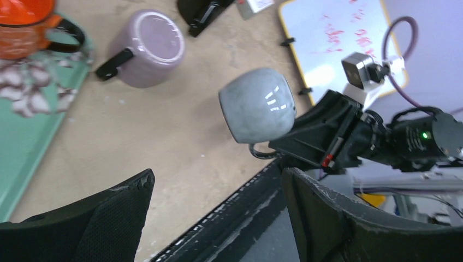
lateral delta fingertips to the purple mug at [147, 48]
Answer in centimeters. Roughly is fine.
It's 10 cm left.

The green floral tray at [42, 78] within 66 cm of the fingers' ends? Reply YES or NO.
YES

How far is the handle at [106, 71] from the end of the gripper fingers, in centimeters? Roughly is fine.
The gap is 24 cm.

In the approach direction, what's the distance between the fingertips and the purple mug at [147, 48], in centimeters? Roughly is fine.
20 cm ahead.

